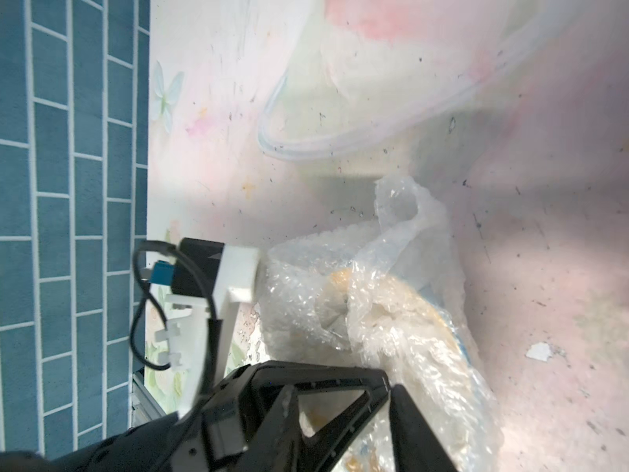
Operator: Hey, which is nearer the camera, the bowl seen at (404, 315) or pixel (341, 91)?
1: pixel (341, 91)
2: the bowl seen at (404, 315)
Robot: 2
Operator: Quick one: pixel (536, 235) or pixel (190, 87), which is farther out from the camera?
1: pixel (536, 235)
2: pixel (190, 87)
Robot: 2
Operator: Let me know the depth of pixel (481, 331).
1: 7.3 cm
2: 15.6 cm
3: 33.5 cm
4: 3.4 cm
Robot: 2
Operator: Compute the norm of the vector from the bowl seen at (404, 315) to pixel (190, 87).
1: 12.3 cm
2: 40.3 cm
3: 73.0 cm
4: 22.2 cm
Robot: 2
Operator: Compute the depth of pixel (570, 383) in camera coordinates.
1: 6.4 cm
2: 9.1 cm
3: 13.0 cm
4: 18.4 cm
Robot: 3
Operator: Say the depth of pixel (89, 36).
1: 72.9 cm
2: 43.7 cm
3: 15.8 cm
4: 26.3 cm
Robot: 2
